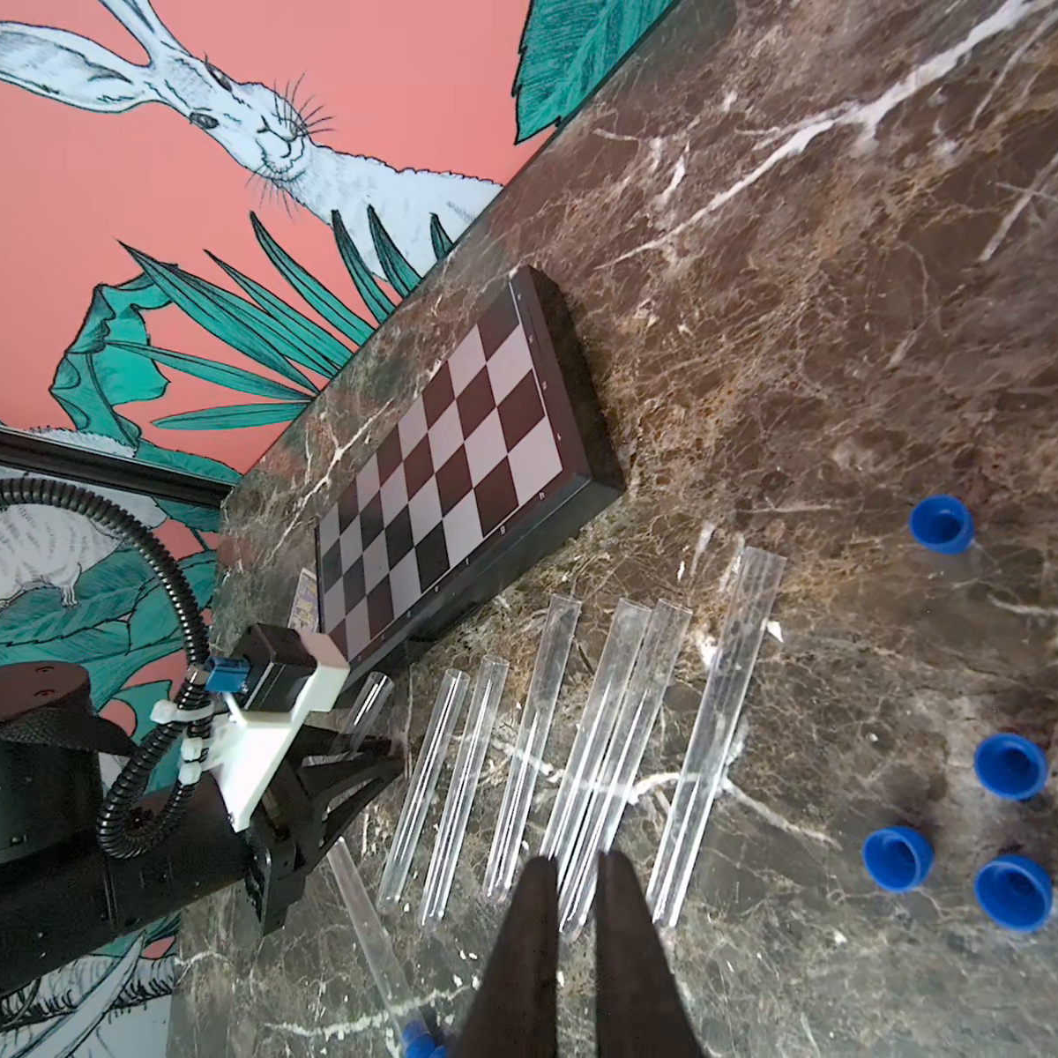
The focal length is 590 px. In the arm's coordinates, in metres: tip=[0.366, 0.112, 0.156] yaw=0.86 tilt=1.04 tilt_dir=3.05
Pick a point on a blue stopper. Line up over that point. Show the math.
Blue stopper: pixel (1013, 883)
Where the gripper would land: (882, 821)
Offset right in the picture: about 0.034 m
Offset up in the picture: about -0.012 m
Picture right, in the arm's axes = (cos(yaw), sin(yaw)) = (cos(0.86), sin(0.86)) = (0.652, 0.758)
Picture up, in the arm's axes = (-sin(yaw), cos(yaw)) = (-0.758, 0.652)
Move = offset right * picture right + offset up * picture up = 0.034 * (0.652, 0.758) + (-0.012) * (-0.758, 0.652) = (0.031, 0.018) m
Goal = tip + move = (0.366, 0.112) + (0.031, 0.018) = (0.397, 0.130) m
Distance to move = sqrt(0.031^2 + 0.018^2) = 0.036 m
Lined up before the move (within 0.02 m)? 0.036 >= 0.02, so no
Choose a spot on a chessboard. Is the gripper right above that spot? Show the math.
Chessboard: pixel (490, 472)
Where the gripper would land: (882, 821)
Offset right in the picture: about -0.169 m
Offset up in the picture: about 0.157 m
Picture right, in the arm's axes = (cos(yaw), sin(yaw)) = (cos(0.86), sin(0.86)) = (0.652, 0.758)
Picture up, in the arm's axes = (-sin(yaw), cos(yaw)) = (-0.758, 0.652)
Move = offset right * picture right + offset up * picture up = -0.169 * (0.652, 0.758) + 0.157 * (-0.758, 0.652) = (-0.229, -0.026) m
Goal = tip + move = (0.366, 0.112) + (-0.229, -0.026) = (0.137, 0.086) m
Distance to move = sqrt((-0.229)^2 + (-0.026)^2) = 0.230 m
Lined up (within 0.02 m)? 0.230 >= 0.02, so no
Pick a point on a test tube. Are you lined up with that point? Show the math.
Test tube: pixel (561, 614)
Where the gripper would land: (882, 821)
Offset right in the picture: about -0.146 m
Offset up in the picture: about 0.083 m
Picture right, in the arm's axes = (cos(yaw), sin(yaw)) = (cos(0.86), sin(0.86)) = (0.652, 0.758)
Picture up, in the arm's axes = (-sin(yaw), cos(yaw)) = (-0.758, 0.652)
Move = offset right * picture right + offset up * picture up = -0.146 * (0.652, 0.758) + 0.083 * (-0.758, 0.652) = (-0.158, -0.057) m
Goal = tip + move = (0.366, 0.112) + (-0.158, -0.057) = (0.208, 0.055) m
Distance to move = sqrt((-0.158)^2 + (-0.057)^2) = 0.168 m
Lined up (within 0.02 m)? 0.168 >= 0.02, so no
